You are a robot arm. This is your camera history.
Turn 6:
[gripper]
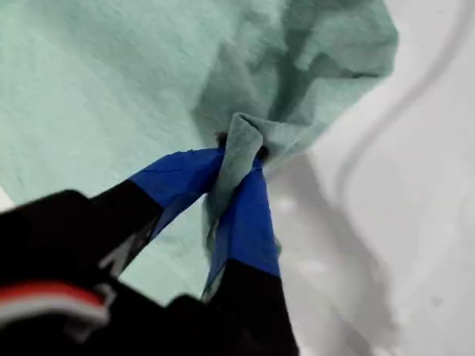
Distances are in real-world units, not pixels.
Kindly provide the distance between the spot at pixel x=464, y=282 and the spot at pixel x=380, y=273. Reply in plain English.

Taking depth into account, the spot at pixel x=464, y=282 and the spot at pixel x=380, y=273 are 1.8 inches apart.

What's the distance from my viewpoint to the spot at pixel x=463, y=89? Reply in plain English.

From where the picture was taken, the spot at pixel x=463, y=89 is about 7.3 inches away.

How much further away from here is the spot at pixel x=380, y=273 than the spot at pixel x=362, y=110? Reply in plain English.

The spot at pixel x=380, y=273 sits deeper in the scene than the spot at pixel x=362, y=110, by 1.2 inches.

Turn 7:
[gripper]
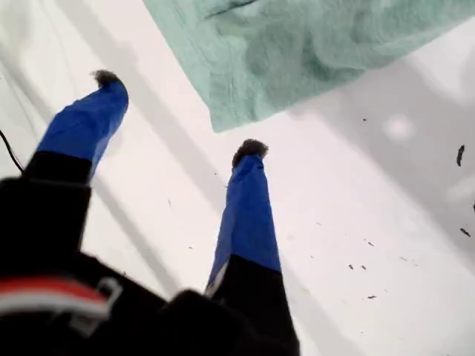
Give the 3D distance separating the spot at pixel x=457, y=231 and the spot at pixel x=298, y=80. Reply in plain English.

The distance of the spot at pixel x=457, y=231 from the spot at pixel x=298, y=80 is about 4.9 inches.

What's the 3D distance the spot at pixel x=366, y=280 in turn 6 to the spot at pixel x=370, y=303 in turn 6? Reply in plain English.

The actual distance between the spot at pixel x=366, y=280 in turn 6 and the spot at pixel x=370, y=303 in turn 6 is close to 0.7 inches.

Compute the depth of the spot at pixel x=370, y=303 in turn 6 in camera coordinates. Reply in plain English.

In camera coordinates, the spot at pixel x=370, y=303 in turn 6 has a depth of 9.7 inches.

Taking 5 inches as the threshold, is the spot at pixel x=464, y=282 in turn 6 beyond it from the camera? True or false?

true

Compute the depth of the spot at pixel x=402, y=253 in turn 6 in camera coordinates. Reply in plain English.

The distance between the camera and the spot at pixel x=402, y=253 in turn 6 comes out to 8.9 inches.

